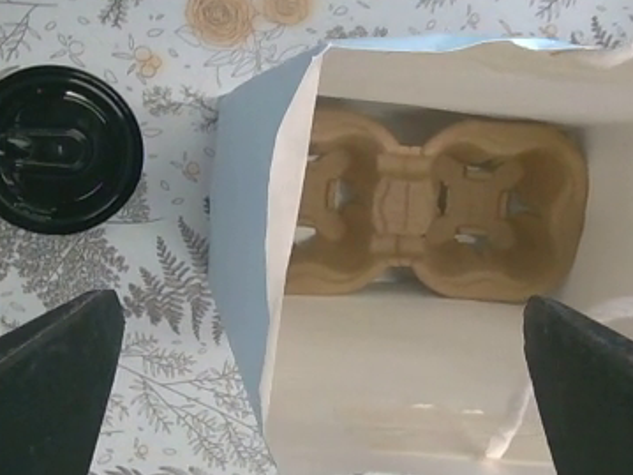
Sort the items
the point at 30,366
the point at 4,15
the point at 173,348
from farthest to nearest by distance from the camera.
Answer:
the point at 173,348 > the point at 4,15 > the point at 30,366

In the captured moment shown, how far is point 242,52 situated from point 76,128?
4.23 inches

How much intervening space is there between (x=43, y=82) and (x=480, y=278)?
0.27 metres

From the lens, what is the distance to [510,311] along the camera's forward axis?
0.40m

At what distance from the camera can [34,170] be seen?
0.37m

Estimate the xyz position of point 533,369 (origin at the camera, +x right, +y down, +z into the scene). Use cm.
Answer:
(4.5, 2.7, 14.2)

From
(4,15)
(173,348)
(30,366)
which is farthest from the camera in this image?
(173,348)

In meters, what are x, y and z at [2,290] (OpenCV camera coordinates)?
(-0.183, 0.031, 0.405)

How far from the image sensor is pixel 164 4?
1.315ft

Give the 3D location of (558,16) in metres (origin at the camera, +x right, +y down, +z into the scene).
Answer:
(0.162, -0.147, 0.457)

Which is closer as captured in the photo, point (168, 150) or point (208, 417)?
point (168, 150)

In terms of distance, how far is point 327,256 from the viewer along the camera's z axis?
1.345 feet

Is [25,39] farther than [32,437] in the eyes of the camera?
Yes

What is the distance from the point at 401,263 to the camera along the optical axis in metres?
0.41

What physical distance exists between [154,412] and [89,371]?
32.1 centimetres

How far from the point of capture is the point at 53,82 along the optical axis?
36.3 centimetres

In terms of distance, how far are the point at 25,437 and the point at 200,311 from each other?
0.33 m

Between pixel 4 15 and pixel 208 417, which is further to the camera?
pixel 208 417

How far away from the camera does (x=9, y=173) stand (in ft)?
1.21

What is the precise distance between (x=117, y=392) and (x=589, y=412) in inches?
14.36

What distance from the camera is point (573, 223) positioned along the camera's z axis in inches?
15.99

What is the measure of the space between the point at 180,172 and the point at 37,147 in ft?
0.27

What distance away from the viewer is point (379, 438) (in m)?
0.20
